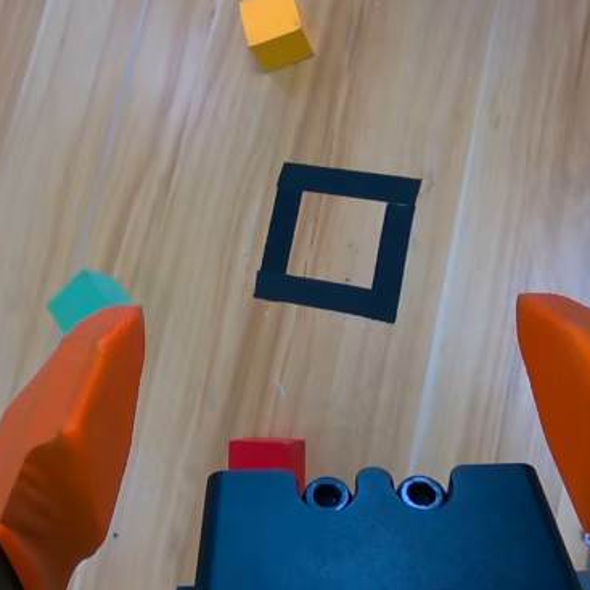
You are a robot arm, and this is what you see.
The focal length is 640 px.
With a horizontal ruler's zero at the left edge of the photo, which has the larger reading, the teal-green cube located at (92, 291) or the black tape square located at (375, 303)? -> The black tape square.
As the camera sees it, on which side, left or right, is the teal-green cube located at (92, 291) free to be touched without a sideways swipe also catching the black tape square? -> Left.
